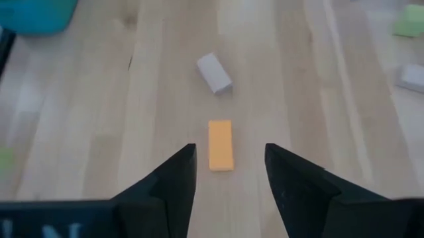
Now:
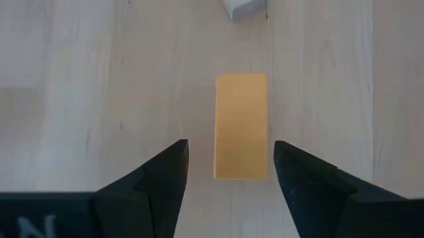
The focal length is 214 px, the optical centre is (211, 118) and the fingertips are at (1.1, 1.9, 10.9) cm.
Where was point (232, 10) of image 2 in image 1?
[215, 91]
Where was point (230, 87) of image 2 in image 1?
[214, 127]
